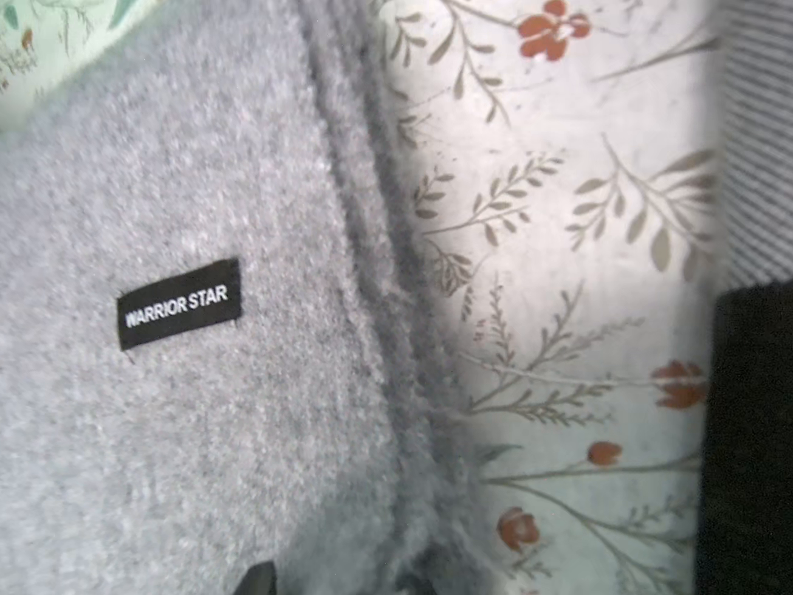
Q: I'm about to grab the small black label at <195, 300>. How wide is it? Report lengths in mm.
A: 17 mm.
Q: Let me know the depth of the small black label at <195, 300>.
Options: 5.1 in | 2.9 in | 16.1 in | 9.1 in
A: 5.1 in
